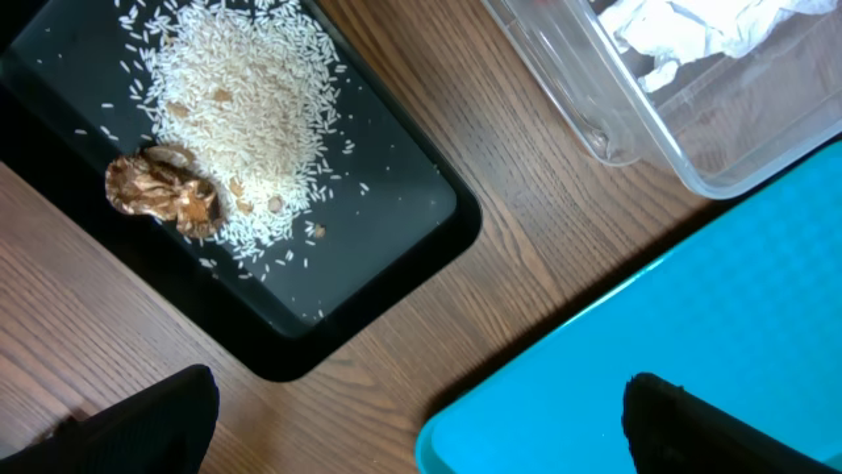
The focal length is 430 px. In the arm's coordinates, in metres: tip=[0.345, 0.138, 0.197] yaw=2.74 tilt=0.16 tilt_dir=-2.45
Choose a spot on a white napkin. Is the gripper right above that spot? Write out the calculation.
White napkin: pixel (676, 30)
Where the gripper would land: (400, 195)
Error right in the picture: about 0.148 m
Error up in the picture: about 0.099 m
Picture right, in the arm's axes = (cos(yaw), sin(yaw)) = (cos(2.74), sin(2.74)) = (-0.920, 0.391)
Picture up, in the arm's axes = (-sin(yaw), cos(yaw)) = (-0.391, -0.920)
Move = error right * picture right + error up * picture up = 0.148 * (-0.920, 0.391) + 0.099 * (-0.391, -0.920) = (-0.175, -0.033) m
Target = tip + move = (0.345, 0.138) + (-0.175, -0.033) = (0.170, 0.105) m
Distance to move = sqrt((-0.175)^2 + (-0.033)^2) = 0.178 m
Lined up (within 0.02 m)? 0.178 >= 0.02, so no
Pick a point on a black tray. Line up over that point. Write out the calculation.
Black tray: pixel (401, 229)
Where the gripper would land: (400, 195)
Error right in the picture: about 0.000 m
Error up in the picture: about -0.024 m
Picture right, in the arm's axes = (cos(yaw), sin(yaw)) = (cos(2.74), sin(2.74)) = (-0.920, 0.391)
Picture up, in the arm's axes = (-sin(yaw), cos(yaw)) = (-0.391, -0.920)
Move = error right * picture right + error up * picture up = 0.000 * (-0.920, 0.391) + (-0.024) * (-0.391, -0.920) = (0.009, 0.022) m
Target = tip + move = (0.345, 0.138) + (0.009, 0.022) = (0.354, 0.160) m
Distance to move = sqrt(0.009^2 + 0.022^2) = 0.024 m
Lined up before moving (within 0.02 m)? 0.024 >= 0.02, so no
